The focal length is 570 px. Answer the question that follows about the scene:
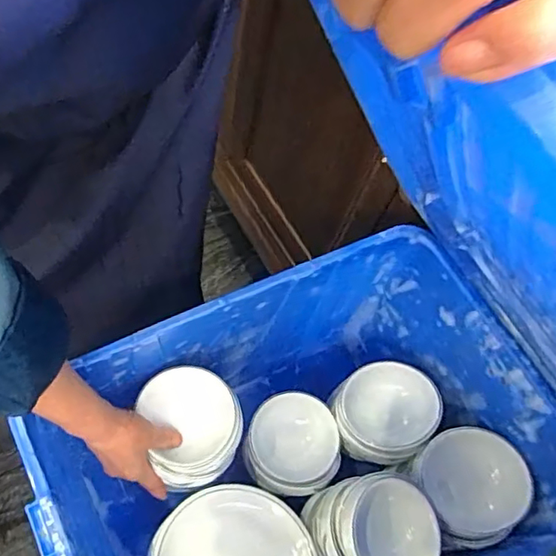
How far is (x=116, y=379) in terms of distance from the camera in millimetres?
571

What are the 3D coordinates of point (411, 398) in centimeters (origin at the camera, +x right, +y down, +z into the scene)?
(15.0, 14.4, 69.0)

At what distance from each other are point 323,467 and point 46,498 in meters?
0.34

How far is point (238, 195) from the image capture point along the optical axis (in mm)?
1115

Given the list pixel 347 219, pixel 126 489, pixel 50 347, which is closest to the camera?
pixel 50 347

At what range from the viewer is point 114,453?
518mm

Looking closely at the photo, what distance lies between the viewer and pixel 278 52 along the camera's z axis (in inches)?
32.41

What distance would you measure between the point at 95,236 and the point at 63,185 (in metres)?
0.07

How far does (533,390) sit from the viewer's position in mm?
595

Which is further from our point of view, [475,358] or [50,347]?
[475,358]

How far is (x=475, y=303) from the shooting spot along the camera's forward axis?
2.061 feet

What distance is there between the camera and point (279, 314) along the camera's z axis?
0.68 metres

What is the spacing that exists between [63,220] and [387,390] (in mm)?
428

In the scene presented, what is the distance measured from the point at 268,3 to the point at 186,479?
23.44 inches

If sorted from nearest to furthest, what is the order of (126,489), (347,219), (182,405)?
(182,405)
(126,489)
(347,219)

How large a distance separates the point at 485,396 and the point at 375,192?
0.910ft

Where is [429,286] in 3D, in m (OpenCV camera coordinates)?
(0.161, 0.014, 0.675)

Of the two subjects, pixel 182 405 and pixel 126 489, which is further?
pixel 126 489

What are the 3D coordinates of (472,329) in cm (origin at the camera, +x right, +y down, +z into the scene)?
(19.6, 5.8, 63.7)

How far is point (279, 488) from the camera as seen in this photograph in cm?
66.7

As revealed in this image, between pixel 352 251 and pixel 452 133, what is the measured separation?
31.3cm

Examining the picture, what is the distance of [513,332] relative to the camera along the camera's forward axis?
607mm

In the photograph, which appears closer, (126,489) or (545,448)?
(545,448)
